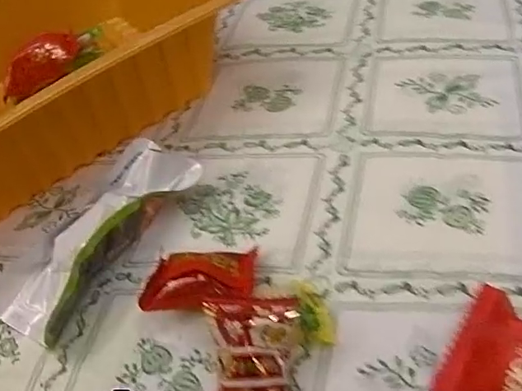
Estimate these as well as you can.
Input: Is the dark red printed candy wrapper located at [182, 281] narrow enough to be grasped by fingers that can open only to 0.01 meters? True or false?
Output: False
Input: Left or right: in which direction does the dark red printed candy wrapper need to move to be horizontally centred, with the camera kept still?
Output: Right
